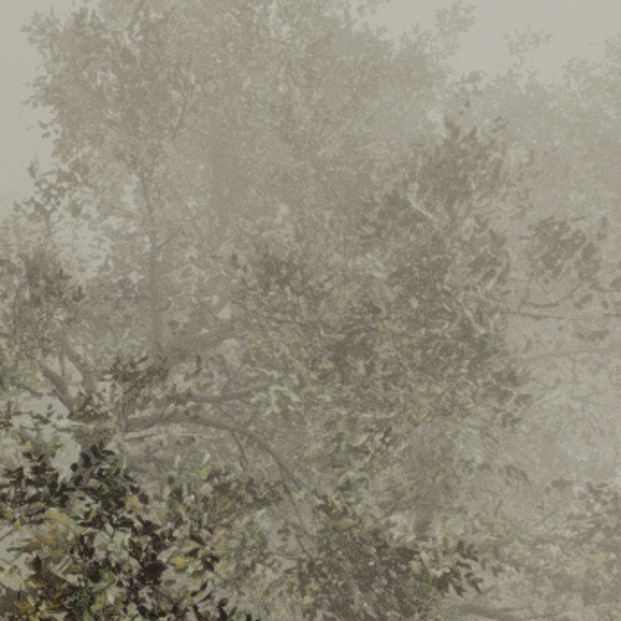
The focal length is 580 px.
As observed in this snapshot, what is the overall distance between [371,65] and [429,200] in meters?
4.11

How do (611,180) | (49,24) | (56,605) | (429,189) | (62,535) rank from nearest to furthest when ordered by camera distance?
(56,605) < (62,535) < (429,189) < (49,24) < (611,180)

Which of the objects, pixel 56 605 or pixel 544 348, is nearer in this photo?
pixel 56 605

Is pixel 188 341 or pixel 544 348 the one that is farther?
pixel 544 348

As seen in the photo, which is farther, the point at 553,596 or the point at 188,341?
the point at 553,596

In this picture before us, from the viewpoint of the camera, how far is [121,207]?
8601 mm

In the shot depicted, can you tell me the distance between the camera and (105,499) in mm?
5575

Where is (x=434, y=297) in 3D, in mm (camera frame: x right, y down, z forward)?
(1498, -191, 7502)

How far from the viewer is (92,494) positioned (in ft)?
18.2

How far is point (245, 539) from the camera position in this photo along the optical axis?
27.8 feet

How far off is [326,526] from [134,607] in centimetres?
288

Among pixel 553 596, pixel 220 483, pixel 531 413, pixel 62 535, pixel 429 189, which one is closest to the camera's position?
pixel 62 535

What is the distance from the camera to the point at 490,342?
7.71m

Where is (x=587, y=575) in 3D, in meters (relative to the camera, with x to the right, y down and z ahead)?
(4.09, 3.96, 9.63)

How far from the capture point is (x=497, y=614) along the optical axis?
35.5ft

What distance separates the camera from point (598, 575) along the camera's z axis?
10.1 meters

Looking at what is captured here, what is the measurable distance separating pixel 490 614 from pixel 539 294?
20.7 feet

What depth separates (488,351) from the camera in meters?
7.78

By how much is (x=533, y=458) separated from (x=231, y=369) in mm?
7689

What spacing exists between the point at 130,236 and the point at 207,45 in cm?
428

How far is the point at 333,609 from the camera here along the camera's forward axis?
8.73 m

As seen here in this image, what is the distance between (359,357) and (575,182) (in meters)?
6.12

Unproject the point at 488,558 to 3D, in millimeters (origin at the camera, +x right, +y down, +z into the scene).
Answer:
(2294, 3270, 8281)
